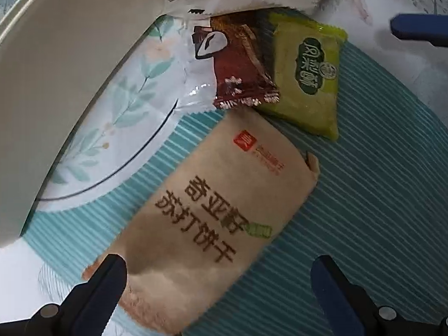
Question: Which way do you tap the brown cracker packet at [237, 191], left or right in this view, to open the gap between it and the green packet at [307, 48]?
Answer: left

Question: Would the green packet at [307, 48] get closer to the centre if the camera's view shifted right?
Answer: yes

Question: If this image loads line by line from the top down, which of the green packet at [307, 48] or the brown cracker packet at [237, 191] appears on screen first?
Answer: the green packet

